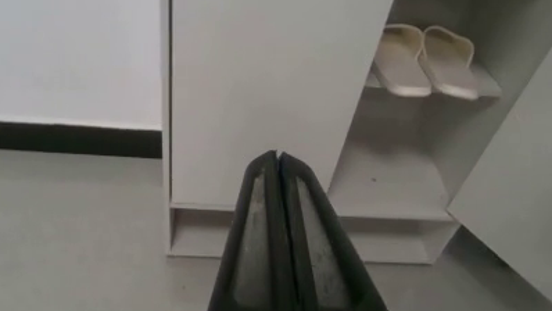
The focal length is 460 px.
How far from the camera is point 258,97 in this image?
0.472 metres

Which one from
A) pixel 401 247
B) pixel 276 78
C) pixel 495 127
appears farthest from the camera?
pixel 401 247

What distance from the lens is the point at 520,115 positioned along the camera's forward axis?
0.532 metres

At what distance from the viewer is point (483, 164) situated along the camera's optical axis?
58.6cm

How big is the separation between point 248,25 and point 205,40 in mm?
41

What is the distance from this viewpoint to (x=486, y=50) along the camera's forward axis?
2.047 ft

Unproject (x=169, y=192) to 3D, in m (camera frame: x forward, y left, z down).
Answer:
(0.546, 0.130, 0.045)

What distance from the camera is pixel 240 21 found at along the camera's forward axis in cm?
41.2

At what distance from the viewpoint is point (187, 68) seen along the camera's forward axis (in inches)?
17.15

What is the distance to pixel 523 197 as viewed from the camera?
552 mm

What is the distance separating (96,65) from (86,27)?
0.201 ft

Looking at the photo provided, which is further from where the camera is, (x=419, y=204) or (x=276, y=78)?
(x=419, y=204)

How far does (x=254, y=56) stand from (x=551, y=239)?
0.397 meters

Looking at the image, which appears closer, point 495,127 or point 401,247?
point 495,127

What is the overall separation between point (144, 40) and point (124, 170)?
222mm

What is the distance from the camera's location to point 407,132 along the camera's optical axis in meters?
0.773

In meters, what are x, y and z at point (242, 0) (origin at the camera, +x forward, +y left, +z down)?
(0.400, 0.030, -0.132)

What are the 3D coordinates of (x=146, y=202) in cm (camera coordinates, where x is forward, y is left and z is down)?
(71.6, 20.9, 7.4)

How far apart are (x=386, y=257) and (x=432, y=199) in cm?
11.5

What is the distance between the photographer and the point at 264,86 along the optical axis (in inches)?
18.24

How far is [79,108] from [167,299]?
0.340 metres

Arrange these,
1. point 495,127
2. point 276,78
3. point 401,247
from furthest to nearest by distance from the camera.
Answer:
1. point 401,247
2. point 495,127
3. point 276,78

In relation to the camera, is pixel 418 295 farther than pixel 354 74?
Yes
